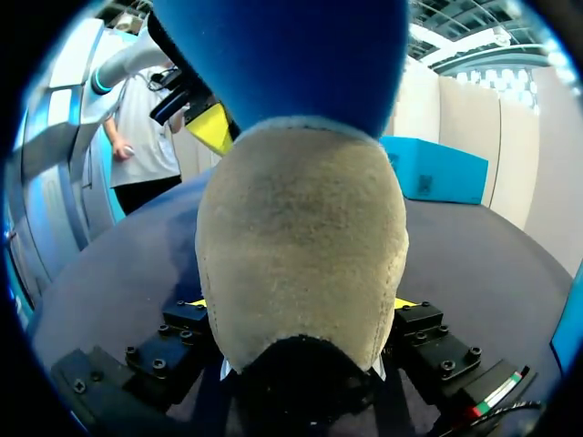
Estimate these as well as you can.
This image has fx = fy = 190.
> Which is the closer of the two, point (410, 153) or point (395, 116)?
point (410, 153)
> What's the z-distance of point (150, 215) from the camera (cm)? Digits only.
29.7
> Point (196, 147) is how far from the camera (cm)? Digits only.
173.1
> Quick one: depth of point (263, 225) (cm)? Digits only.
4.9
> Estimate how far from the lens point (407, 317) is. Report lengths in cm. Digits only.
6.7
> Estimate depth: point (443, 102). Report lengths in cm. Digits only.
140.5
